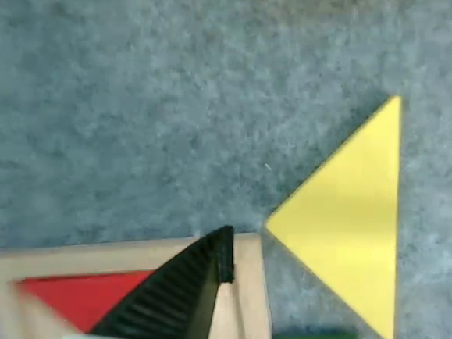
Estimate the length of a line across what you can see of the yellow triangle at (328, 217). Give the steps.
Actual size ~ 5.1 cm
Opposite edges: (269, 216), (397, 220)
Size in pixels = sqrt((397 - 269)**2 + (220 - 216)**2) = 128 px
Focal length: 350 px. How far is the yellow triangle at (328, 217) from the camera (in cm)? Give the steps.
Depth = focal length * actual size / size in pixels = 350 * 5.1 / 128 = 13.9 cm
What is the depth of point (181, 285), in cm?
9.3
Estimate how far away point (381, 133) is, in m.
0.134
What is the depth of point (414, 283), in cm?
14.7
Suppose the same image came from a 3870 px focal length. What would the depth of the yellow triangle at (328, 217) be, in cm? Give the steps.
Depth = focal length * actual size / size in pixels = 3870 * 5.1 / 128 = 154.2 cm
